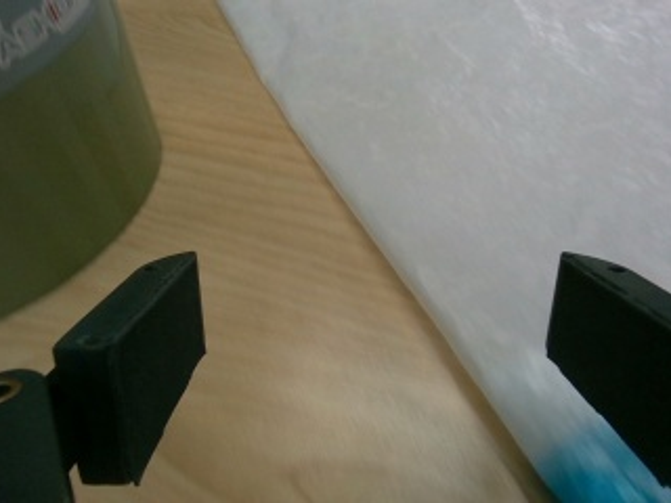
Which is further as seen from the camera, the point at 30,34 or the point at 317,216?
the point at 317,216

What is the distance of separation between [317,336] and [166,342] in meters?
0.078

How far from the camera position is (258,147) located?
214 mm

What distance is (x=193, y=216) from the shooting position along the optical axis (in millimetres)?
189

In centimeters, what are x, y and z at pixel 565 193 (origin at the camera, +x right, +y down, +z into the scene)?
(9.2, -2.3, 18.3)

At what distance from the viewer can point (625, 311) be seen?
0.251ft

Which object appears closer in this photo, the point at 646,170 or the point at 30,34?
the point at 30,34

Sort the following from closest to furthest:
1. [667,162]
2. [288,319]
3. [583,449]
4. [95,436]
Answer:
1. [95,436]
2. [583,449]
3. [288,319]
4. [667,162]

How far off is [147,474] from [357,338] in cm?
7.5

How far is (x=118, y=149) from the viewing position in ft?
0.578

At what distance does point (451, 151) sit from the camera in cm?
20.2

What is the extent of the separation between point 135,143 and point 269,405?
12.0cm

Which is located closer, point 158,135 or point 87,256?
point 87,256

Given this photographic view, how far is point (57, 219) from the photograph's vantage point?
160 millimetres

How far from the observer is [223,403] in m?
0.142

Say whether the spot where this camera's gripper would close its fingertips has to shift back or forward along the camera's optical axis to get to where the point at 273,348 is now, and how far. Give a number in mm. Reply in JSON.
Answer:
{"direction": "forward", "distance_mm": 39}

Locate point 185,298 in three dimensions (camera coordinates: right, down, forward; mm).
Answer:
(-30, 9, 90)

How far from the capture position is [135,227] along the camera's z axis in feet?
0.615

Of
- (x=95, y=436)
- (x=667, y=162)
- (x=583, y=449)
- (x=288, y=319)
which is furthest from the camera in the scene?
(x=667, y=162)

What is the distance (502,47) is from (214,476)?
249 millimetres

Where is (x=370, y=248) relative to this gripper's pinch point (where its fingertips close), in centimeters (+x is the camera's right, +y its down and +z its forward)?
(0.5, -0.8, 6.4)

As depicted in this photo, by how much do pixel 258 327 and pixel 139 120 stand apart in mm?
104

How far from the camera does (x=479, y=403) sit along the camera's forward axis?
0.139 meters

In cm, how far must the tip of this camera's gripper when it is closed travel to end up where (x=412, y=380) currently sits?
5.0

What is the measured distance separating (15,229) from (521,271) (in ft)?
0.569

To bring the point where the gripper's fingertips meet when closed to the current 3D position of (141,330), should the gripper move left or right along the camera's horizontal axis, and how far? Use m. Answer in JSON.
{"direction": "left", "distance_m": 0.039}

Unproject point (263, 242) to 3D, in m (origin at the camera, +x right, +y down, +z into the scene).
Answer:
(-0.028, -0.004, 0.179)
